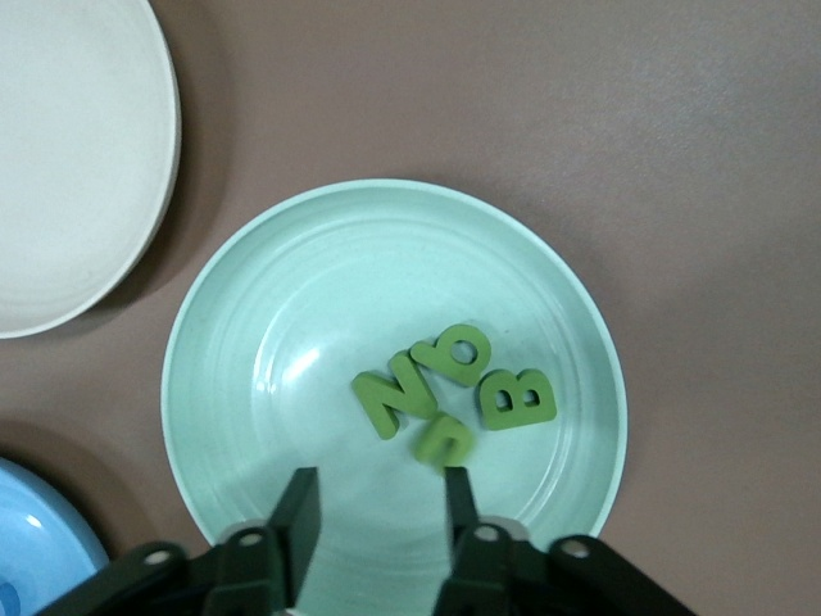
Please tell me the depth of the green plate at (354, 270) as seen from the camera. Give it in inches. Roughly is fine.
9 in
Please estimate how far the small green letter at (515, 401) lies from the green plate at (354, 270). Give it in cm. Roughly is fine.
9 cm
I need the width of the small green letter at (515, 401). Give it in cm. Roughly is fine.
3 cm
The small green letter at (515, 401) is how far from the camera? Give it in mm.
211 mm
